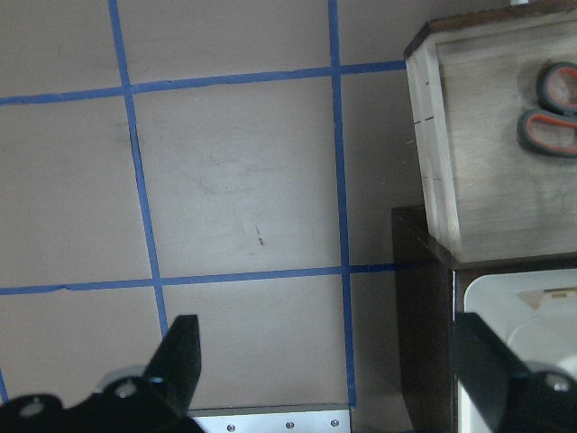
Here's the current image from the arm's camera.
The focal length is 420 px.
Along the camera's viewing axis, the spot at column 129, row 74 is 481 mm out.
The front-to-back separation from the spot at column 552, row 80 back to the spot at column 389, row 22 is 101 mm.
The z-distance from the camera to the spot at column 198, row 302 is 543 mm.
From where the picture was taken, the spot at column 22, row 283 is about 544 mm away.
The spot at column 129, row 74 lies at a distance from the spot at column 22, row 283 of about 305 mm.
